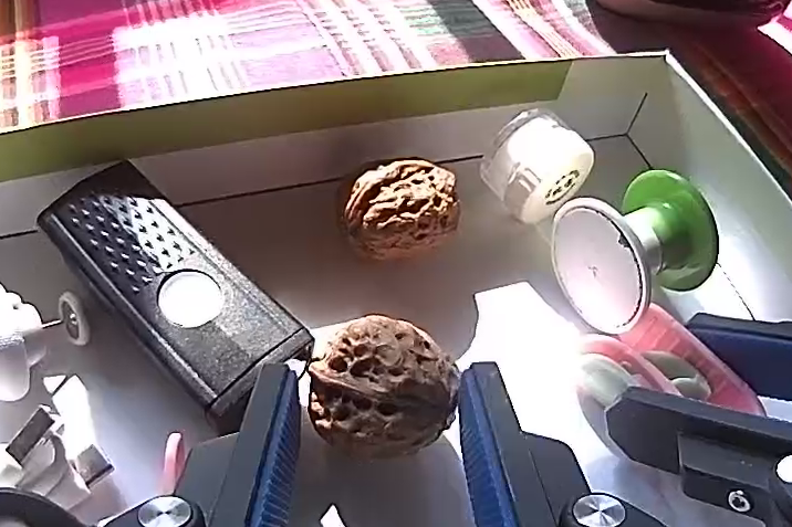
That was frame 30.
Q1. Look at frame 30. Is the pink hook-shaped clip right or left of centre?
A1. Right.

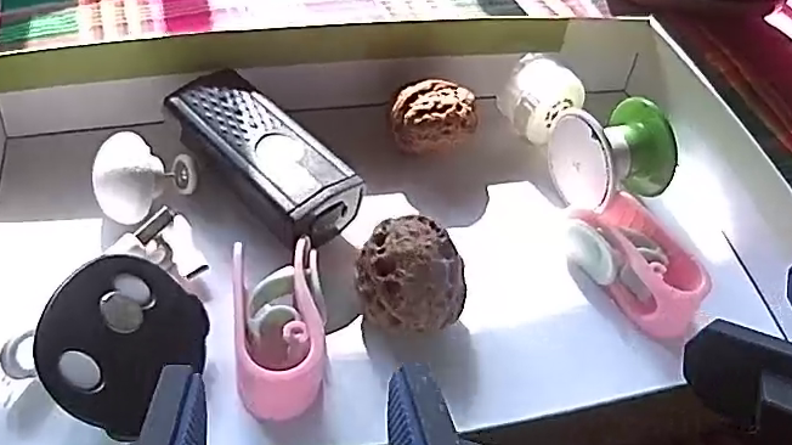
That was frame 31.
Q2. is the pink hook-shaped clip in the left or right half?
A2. Left.

